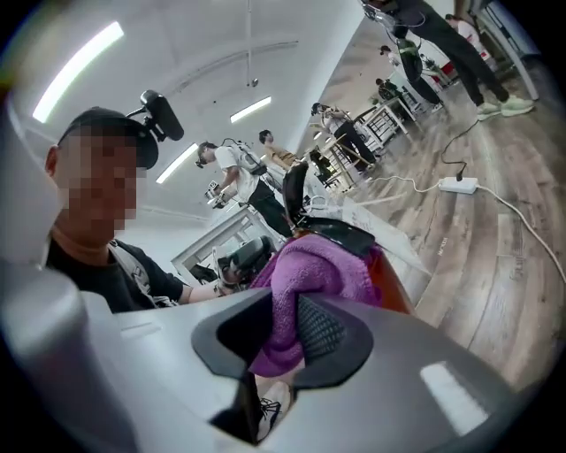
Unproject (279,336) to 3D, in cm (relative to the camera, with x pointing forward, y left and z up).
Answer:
(8.3, 0.5, -8.5)

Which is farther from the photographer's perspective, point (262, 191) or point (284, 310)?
point (262, 191)

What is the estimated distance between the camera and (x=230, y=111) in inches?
117.73

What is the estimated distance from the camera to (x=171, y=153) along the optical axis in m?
2.651

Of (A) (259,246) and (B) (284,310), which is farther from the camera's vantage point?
(A) (259,246)

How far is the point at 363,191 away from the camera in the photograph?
1464mm

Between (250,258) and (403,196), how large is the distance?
1.034m

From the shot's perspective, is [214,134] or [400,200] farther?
[214,134]

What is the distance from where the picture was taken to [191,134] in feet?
8.909

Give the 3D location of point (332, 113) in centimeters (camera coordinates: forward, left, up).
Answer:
(176.3, -75.0, 180.2)

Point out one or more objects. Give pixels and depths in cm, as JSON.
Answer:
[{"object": "cloth", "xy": [309, 287], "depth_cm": 8.9}]

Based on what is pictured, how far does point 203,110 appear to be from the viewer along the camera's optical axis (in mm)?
2367

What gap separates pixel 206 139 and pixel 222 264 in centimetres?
462.0

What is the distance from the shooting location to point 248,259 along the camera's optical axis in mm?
216

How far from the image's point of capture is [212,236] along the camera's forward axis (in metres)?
1.016

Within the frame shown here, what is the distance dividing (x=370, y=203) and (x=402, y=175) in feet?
1.337

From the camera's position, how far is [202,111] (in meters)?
2.397

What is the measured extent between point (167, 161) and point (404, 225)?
476.8cm
